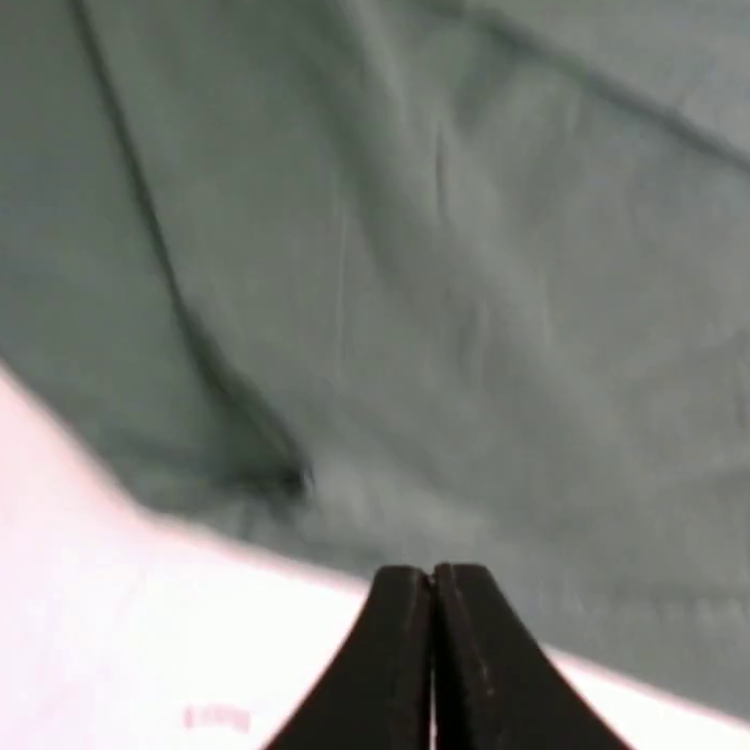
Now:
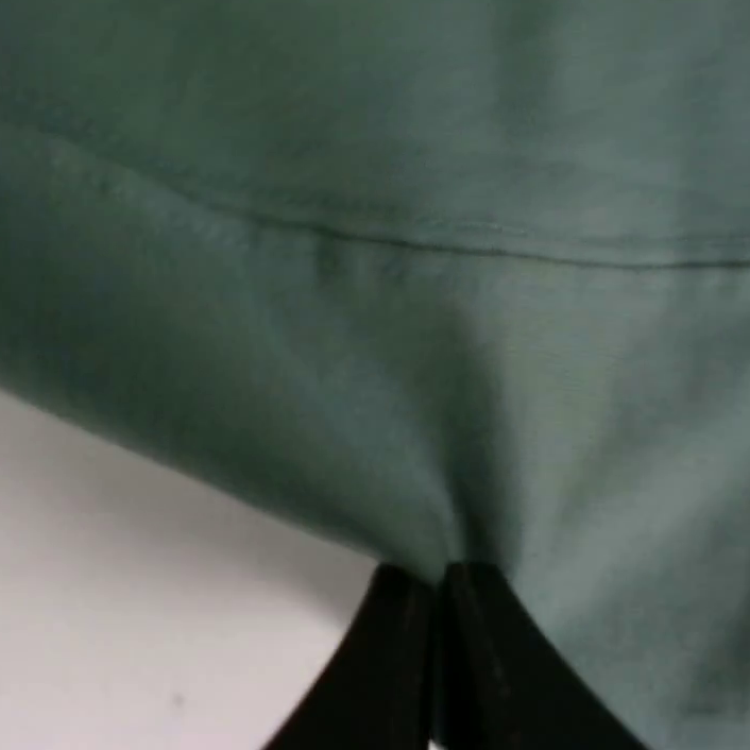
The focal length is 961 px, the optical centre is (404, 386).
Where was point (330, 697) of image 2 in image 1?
on the gripper
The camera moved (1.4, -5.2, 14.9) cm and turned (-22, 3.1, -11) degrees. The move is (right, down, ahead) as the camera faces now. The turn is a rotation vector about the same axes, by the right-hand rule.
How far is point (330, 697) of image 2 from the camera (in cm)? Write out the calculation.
Match in image 1: it moves with the camera, so can't triangulate
Depth by eye ≈ 8.4 cm
